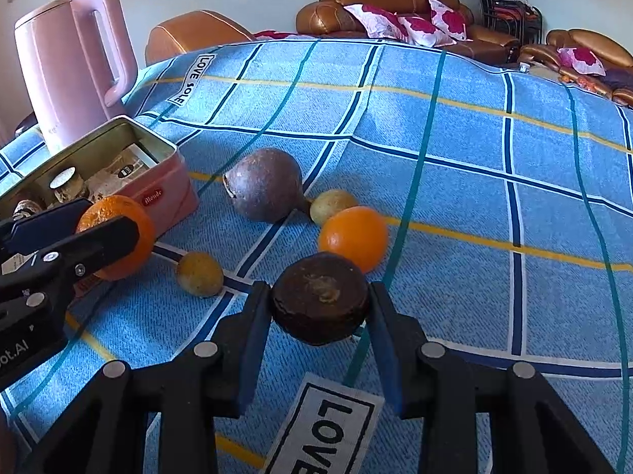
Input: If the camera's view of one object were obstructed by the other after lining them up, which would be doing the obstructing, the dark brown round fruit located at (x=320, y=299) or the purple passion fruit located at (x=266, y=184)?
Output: the dark brown round fruit
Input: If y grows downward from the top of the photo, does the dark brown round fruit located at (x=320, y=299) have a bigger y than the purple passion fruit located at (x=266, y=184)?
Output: yes
